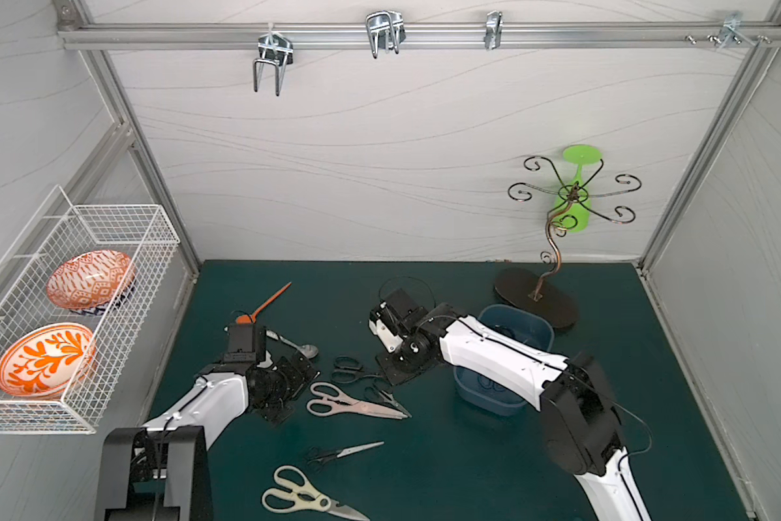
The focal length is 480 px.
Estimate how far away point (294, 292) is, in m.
1.181
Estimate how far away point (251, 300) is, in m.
1.152
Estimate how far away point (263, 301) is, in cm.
115.1
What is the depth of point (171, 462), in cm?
46.3
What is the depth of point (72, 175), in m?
0.817
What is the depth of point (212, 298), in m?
1.158
